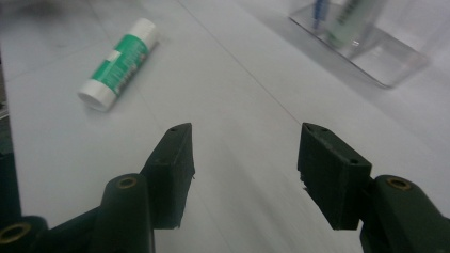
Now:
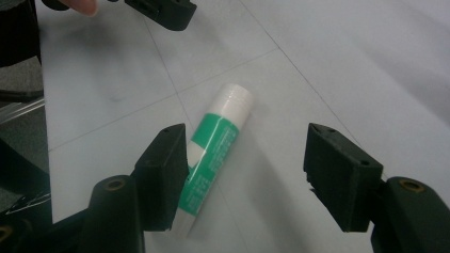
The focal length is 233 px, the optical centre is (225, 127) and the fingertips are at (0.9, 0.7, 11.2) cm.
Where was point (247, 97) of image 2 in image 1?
[154, 28]
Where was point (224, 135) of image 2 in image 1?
[135, 46]
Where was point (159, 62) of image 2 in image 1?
[96, 22]
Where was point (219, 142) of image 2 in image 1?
[131, 49]
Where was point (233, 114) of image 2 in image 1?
[142, 36]
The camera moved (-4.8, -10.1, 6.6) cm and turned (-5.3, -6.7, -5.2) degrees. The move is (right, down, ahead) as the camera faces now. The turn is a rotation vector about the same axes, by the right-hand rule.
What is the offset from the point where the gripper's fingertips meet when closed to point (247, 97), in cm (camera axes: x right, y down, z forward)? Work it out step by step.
In image 1: (154, 28)
Lens distortion: small
Without the rotation = (154, 28) rotated by (5.3, 6.7, 5.2) degrees = (191, -1)
Shift in y = -1 − 97 = -98 px
Pixels from centre = -1 − 127 = -128 px
Depth = (focal length × move down − pixels from centre × move ahead) ÷ shift = (233 × (-10.1) − (-128) × 6.6) ÷ (-98) = (-2353.3 − (-844.8)) ÷ (-98) = -1508.5 ÷ (-98) = 15.4 cm
Right of the camera = (x − centre x) × depth ÷ focal length = (247 − 225) × 15.4 ÷ 233 = 1.5 cm
Down from the camera = (y − centre y) × depth ÷ focal length = (97 − 127) × 15.4 ÷ 233 = -2.0 cm
From the fingertips = (right, down, depth) − fingertips = (1.5, -2.0, 15.4) − (0.9, 0.7, 11.2) = (0.6, -2.7, 4.2) cm
If I closed now, would that point be between the fingertips? no
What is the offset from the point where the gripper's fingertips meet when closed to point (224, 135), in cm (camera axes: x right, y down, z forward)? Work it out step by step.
In image 1: (135, 46)
Lens distortion: small
Without the rotation = (135, 46) rotated by (5.3, 6.7, 5.2) degrees = (171, 18)
Shift in y = 18 − 135 = -117 px
Pixels from centre = 18 − 127 = -109 px
Depth = (focal length × move down − pixels from centre × move ahead) ÷ shift = (233 × (-10.1) − (-109) × 6.6) ÷ (-117) = (-2353.3 − (-719.4)) ÷ (-117) = -1633.9 ÷ (-117) = 14.0 cm
Right of the camera = (x − centre x) × depth ÷ focal length = (224 − 225) × 14.0 ÷ 233 = -0.1 cm
Down from the camera = (y − centre y) × depth ÷ focal length = (135 − 127) × 14.0 ÷ 233 = 0.5 cm
From the fingertips = (right, down, depth) − fingertips = (-0.1, 0.5, 14.0) − (0.9, 0.7, 11.2) = (-1.0, -0.2, 2.8) cm
If I closed now, would that point be between the fingertips? no
